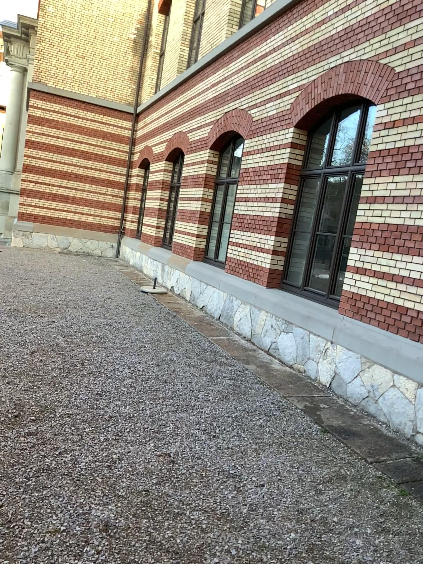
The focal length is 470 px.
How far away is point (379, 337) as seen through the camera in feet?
15.3

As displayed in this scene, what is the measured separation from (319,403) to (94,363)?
236 cm

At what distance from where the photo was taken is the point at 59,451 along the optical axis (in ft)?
10.2

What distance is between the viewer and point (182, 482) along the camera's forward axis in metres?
2.95

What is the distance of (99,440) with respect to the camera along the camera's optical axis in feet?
10.9

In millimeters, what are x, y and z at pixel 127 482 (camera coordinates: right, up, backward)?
(-510, -1271, -2865)

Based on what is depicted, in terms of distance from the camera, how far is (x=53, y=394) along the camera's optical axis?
4016 mm

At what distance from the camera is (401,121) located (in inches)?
185

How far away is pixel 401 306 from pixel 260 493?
7.83ft

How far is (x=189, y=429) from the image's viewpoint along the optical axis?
3.71 m

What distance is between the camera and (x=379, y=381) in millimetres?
4555

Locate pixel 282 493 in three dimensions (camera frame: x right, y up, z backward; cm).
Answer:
(46, -139, -298)

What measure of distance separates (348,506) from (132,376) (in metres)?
2.48

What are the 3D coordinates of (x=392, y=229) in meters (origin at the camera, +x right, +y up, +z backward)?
(1.81, 0.46, -4.64)

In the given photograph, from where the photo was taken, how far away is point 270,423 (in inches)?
159

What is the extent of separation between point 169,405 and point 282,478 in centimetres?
132

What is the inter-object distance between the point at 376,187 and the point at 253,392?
2507 mm

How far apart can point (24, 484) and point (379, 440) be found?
2813mm
